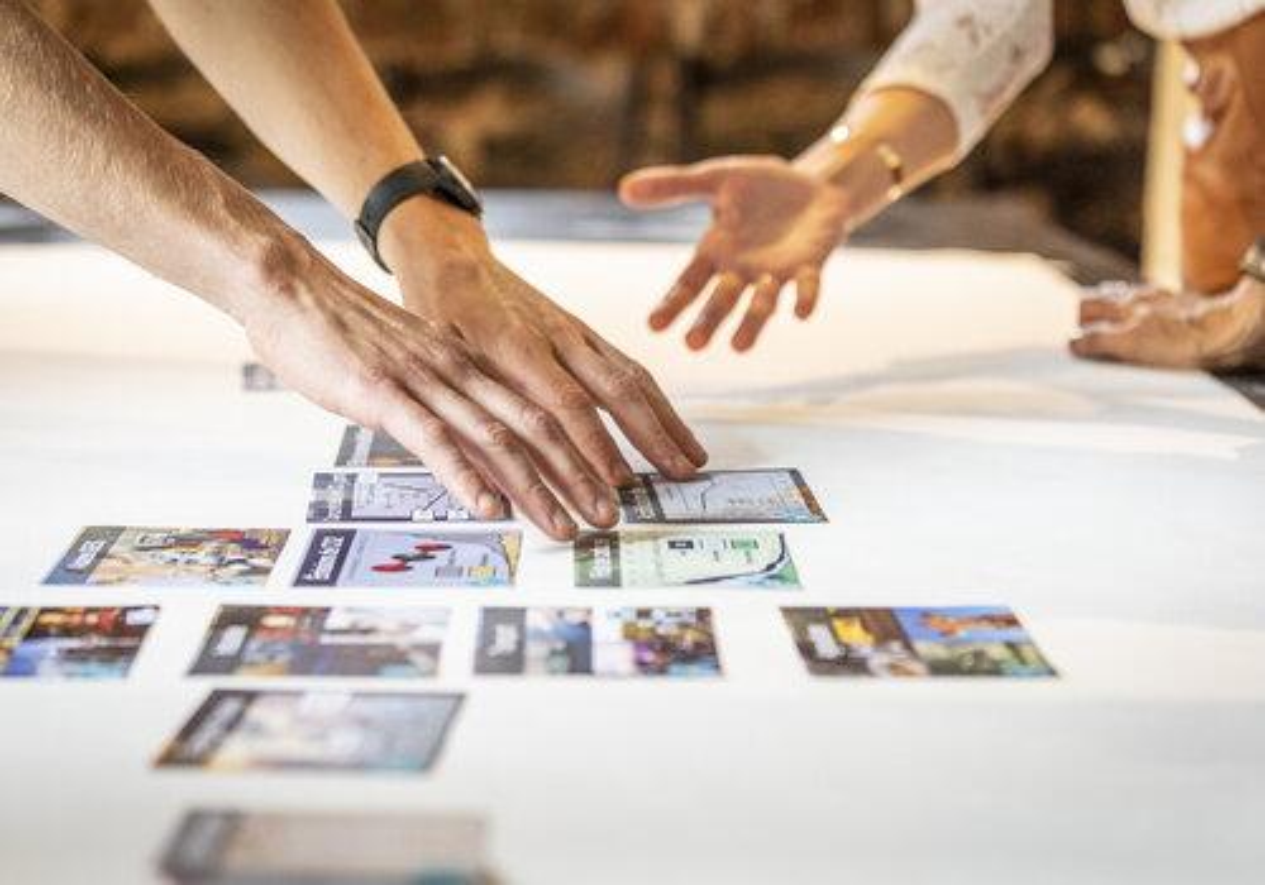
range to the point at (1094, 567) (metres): 1.22
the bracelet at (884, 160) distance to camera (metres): 1.71
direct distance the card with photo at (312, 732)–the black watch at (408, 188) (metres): 0.52
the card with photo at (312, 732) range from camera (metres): 1.04
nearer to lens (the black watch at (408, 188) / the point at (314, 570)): point at (314, 570)
